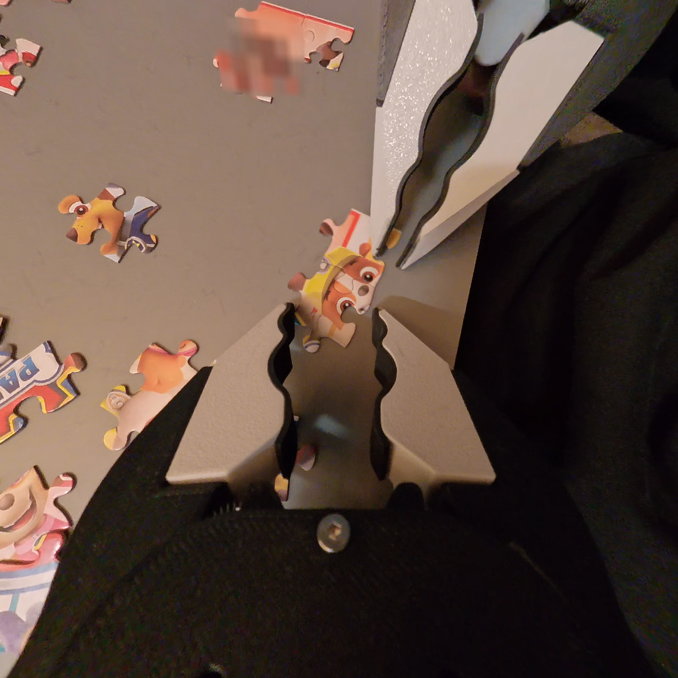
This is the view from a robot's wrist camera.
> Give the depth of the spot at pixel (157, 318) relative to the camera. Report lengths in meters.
0.148 meters.
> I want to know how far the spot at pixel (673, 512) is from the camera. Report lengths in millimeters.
104 millimeters.
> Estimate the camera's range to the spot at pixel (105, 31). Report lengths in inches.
7.1 inches.
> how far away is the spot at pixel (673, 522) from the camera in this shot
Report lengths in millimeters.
103 millimeters.
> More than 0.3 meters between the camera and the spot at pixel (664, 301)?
No.
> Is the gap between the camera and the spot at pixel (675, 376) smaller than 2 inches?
No.
